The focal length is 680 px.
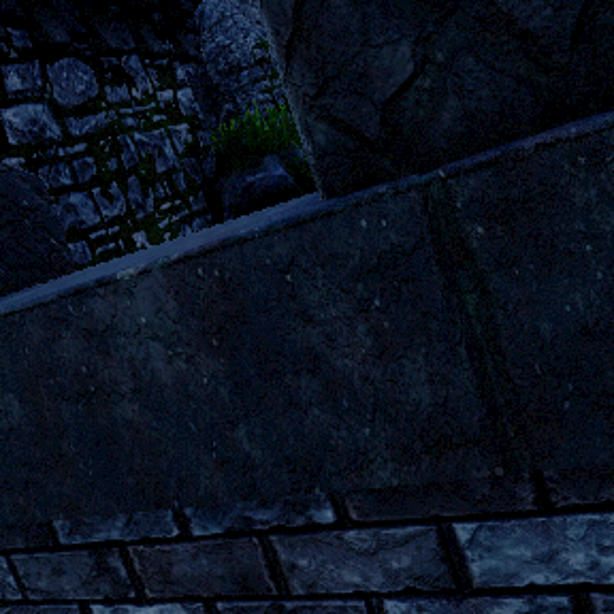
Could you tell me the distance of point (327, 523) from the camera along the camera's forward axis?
140 cm

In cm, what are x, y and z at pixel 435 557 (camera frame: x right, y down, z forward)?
(23, 46, 135)

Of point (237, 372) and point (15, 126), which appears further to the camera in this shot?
point (15, 126)

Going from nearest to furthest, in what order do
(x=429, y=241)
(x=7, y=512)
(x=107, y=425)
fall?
1. (x=429, y=241)
2. (x=107, y=425)
3. (x=7, y=512)

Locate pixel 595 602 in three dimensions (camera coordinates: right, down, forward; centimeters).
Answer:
(48, 50, 129)

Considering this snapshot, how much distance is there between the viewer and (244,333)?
133 centimetres

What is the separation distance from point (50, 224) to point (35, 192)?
0.16 metres

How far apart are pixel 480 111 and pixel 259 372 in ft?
2.15

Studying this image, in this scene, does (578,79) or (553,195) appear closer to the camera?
(553,195)

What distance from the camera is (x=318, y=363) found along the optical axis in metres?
1.30

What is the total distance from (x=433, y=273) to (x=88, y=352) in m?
0.75

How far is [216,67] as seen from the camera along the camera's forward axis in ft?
54.5

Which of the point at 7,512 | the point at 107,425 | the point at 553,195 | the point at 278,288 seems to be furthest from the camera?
the point at 7,512

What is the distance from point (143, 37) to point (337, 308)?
7.86 metres

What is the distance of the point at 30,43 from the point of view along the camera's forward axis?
6.19 meters

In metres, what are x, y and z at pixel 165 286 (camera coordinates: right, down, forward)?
(-0.29, -0.04, 1.35)

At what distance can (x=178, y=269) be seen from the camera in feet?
4.36

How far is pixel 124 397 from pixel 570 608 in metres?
0.92

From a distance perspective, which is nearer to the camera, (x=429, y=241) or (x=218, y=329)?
(x=429, y=241)

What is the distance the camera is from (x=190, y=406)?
4.62 feet

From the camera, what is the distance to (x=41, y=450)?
1.57 m

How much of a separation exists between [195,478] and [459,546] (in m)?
0.53

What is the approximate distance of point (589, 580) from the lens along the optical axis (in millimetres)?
1279
